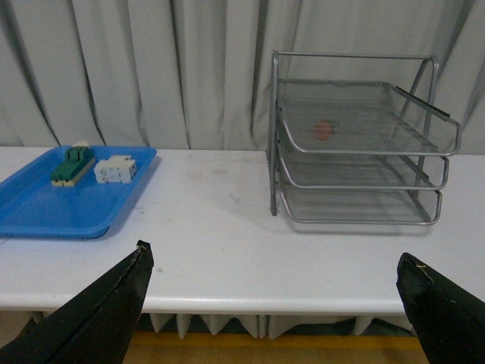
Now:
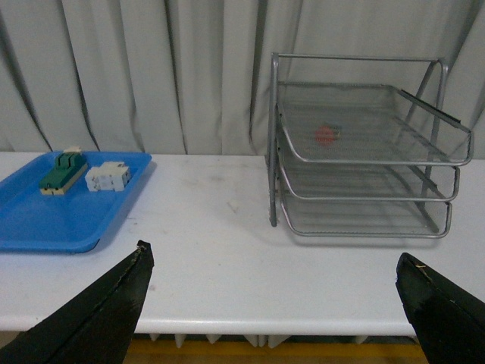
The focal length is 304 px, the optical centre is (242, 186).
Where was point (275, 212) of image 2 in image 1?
[275, 202]
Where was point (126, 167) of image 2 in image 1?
[133, 161]
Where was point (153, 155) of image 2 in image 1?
[158, 150]
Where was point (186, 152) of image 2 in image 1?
[189, 147]
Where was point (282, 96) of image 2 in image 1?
[282, 93]
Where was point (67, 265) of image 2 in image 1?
[79, 249]
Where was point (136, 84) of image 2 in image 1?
[142, 81]
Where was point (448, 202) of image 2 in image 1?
[438, 191]
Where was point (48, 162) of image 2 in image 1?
[57, 156]
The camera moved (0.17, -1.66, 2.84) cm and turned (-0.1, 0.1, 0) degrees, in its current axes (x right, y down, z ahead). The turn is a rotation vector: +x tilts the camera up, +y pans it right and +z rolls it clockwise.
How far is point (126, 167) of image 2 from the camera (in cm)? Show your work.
In image 1: (133, 161)
Lens distortion: small
Without the rotation = (133, 161) rotated by (0.1, -0.1, 0) degrees = (132, 160)
Shift in y = 160 − 167 = -7 px, too small to triangulate
Estimated depth ≈ 61.6 cm
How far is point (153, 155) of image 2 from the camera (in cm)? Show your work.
In image 1: (158, 150)
Lens distortion: small
Without the rotation = (158, 150) rotated by (0.1, -0.1, 0) degrees = (157, 149)
Shift in y = 149 − 155 = -6 px, too small to triangulate
Estimated depth ≈ 75.3 cm
